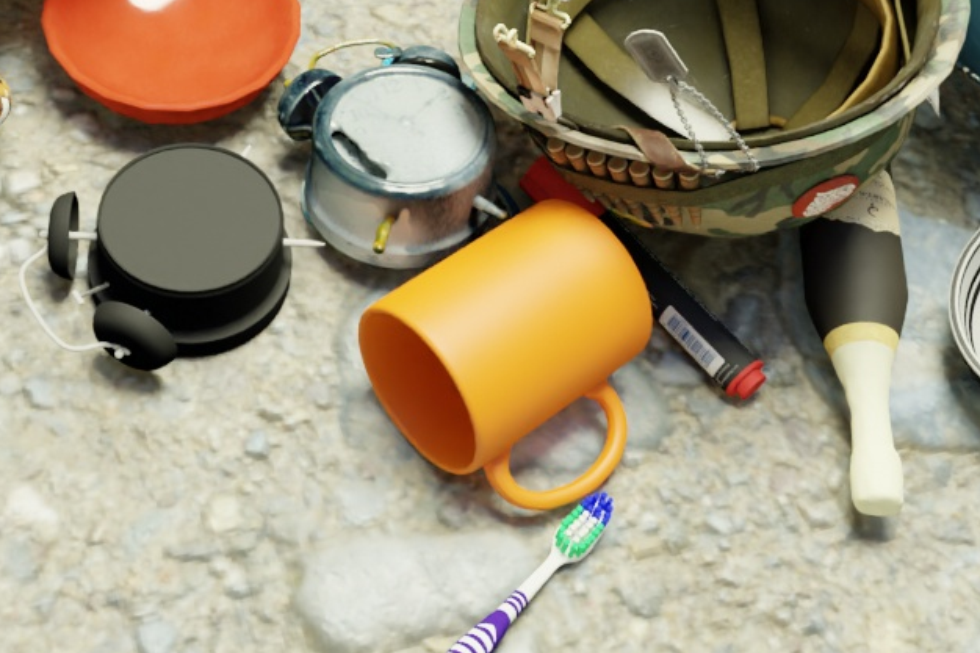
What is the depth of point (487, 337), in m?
0.554
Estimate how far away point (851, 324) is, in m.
0.621
